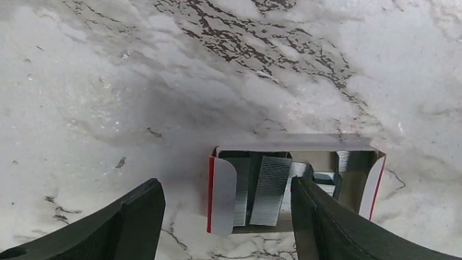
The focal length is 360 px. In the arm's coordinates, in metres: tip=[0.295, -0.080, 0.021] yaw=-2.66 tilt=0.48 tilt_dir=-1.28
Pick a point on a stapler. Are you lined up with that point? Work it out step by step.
Stapler: at (270, 189)
Going straight down, the gripper lands at: (226, 185)
Offset right in the image ≈ 0.018 m
Offset up in the image ≈ -0.003 m
Image right, in the arm's axes = (cos(yaw), sin(yaw)) = (cos(-2.66), sin(-2.66)) = (-0.886, -0.463)
Image up, in the arm's axes = (-sin(yaw), cos(yaw)) = (0.463, -0.886)
Move = offset right · image right + offset up · image up = 0.018 · (-0.886, -0.463) + (-0.003) · (0.463, -0.886) = (-0.017, -0.006) m
New position = tip + move = (0.295, -0.080) + (-0.017, -0.006) = (0.278, -0.086) m
Length of the move = √((-0.017)² + (-0.006)²) = 0.018 m
Lined up (within 0.02 m)? 0.018 < 0.02, so yes
